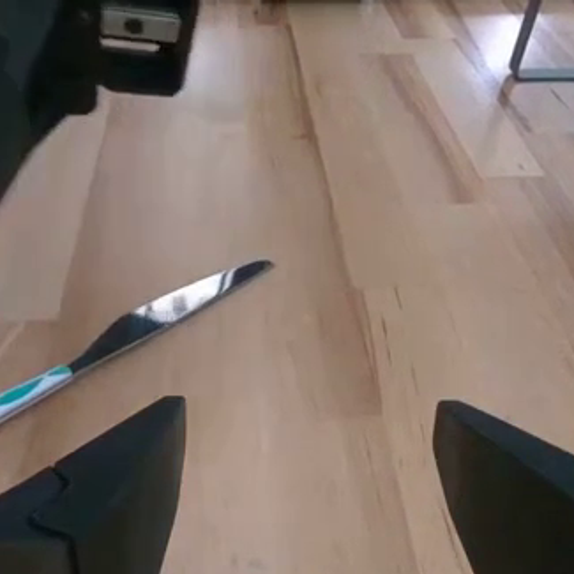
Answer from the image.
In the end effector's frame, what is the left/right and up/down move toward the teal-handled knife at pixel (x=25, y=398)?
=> Left by 10.6 centimetres and down by 5.2 centimetres.
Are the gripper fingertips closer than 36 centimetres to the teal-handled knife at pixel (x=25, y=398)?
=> Yes.
